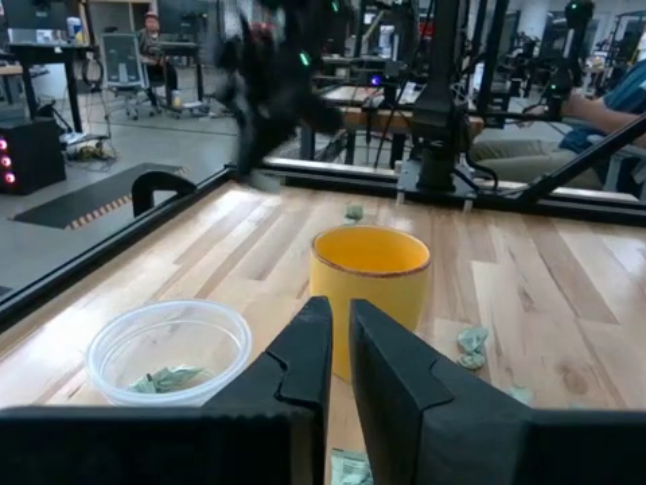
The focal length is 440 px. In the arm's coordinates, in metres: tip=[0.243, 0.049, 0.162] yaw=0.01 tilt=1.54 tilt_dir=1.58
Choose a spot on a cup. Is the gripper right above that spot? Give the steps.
Cup: pixel (372, 260)
Going straight down, the gripper lands: below the image
Offset right in the image: about 0.045 m
Offset up in the image: about 0.225 m
Image right, in the arm's axes = (cos(yaw), sin(yaw)) = (cos(0.01), sin(0.01)) = (1.000, 0.010)
Image up, in the arm's axes = (-sin(yaw), cos(yaw)) = (-0.010, 1.000)
Move = offset right * image right + offset up * image up = 0.045 * (1.000, 0.010) + 0.225 * (-0.010, 1.000) = (0.043, 0.225) m
Goal = tip + move = (0.243, 0.049) + (0.043, 0.225) = (0.286, 0.274) m
Length of the move = sqrt(0.043^2 + 0.225^2) = 0.229 m
Lined up (within 0.02 m)? 0.229 >= 0.02, so no
